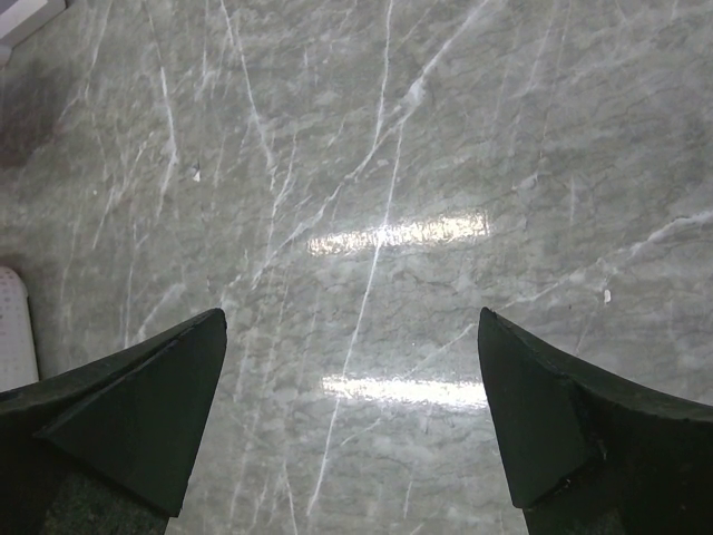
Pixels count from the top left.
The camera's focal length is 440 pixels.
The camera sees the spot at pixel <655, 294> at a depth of 245 millimeters.
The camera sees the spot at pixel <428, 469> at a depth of 316 millimeters.
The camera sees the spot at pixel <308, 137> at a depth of 359 millimeters.
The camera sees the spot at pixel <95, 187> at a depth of 511 millimeters.
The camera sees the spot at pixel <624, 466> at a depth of 63 millimeters.
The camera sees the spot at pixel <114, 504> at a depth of 84 millimeters.
